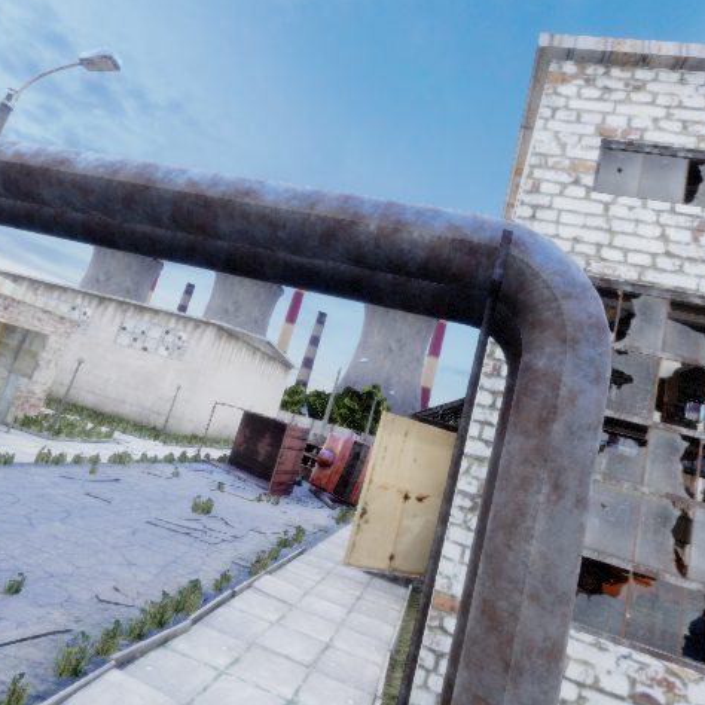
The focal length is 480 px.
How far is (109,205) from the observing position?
4.23 metres

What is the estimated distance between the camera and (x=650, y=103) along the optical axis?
791 centimetres

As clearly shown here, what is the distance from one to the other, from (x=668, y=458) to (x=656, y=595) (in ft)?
27.6

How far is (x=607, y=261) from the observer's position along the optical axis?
7501mm

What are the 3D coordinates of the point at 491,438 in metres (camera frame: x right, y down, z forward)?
(2.13, 1.29, 7.30)

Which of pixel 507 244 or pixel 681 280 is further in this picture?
pixel 681 280

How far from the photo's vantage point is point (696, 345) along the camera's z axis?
68.7 ft

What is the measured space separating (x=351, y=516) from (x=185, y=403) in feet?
52.5

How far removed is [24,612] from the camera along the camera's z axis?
22.6ft

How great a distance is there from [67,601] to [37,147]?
21.6 ft

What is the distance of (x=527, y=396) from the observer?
316 cm

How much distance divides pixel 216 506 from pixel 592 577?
13507 millimetres

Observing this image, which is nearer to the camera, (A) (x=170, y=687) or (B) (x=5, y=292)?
(A) (x=170, y=687)

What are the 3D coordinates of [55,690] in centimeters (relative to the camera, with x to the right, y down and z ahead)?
(-325, 370, 553)

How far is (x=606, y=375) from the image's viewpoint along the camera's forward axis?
10.2 ft

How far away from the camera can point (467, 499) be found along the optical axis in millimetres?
7191

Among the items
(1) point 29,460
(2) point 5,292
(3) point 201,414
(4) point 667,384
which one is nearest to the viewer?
(1) point 29,460

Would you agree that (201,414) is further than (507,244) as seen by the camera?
Yes

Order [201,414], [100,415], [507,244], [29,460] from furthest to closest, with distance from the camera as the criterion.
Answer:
1. [201,414]
2. [100,415]
3. [29,460]
4. [507,244]

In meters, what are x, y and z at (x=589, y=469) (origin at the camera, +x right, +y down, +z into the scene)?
(1.49, 0.72, 2.99)

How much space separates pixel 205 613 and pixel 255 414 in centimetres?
1815

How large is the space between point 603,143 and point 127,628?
10.8 meters

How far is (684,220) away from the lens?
24.3 ft
